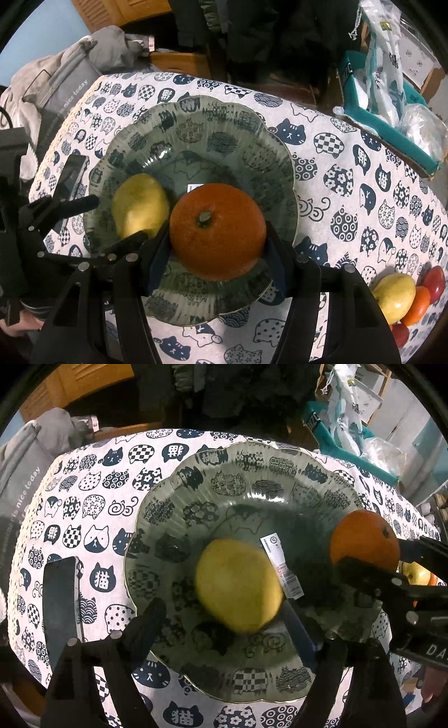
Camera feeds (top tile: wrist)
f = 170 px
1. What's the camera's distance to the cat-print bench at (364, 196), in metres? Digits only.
0.148
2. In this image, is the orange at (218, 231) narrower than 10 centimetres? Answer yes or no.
Yes
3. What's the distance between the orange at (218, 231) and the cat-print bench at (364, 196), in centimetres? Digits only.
18.4
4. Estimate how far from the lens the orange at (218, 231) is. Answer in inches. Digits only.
3.5
